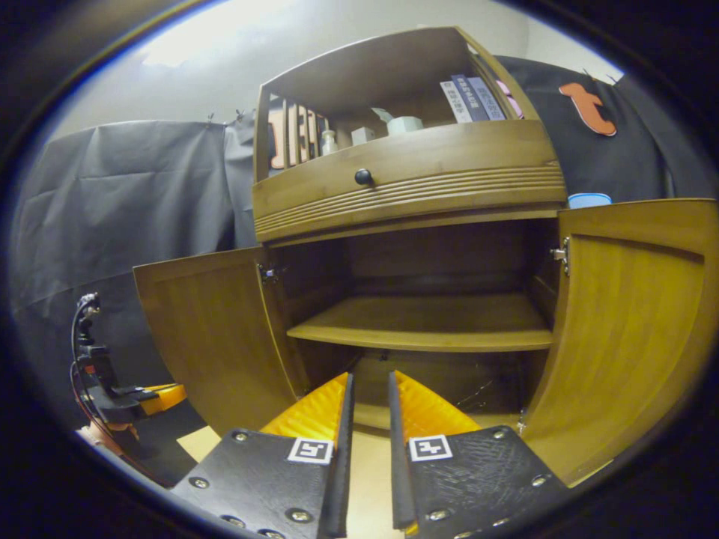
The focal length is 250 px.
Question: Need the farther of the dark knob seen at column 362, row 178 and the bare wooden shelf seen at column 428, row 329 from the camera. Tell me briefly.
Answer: My answer is the bare wooden shelf.

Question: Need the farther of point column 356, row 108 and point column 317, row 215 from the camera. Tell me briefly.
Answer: My answer is point column 356, row 108.

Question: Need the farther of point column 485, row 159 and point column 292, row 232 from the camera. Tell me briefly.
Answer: My answer is point column 292, row 232.

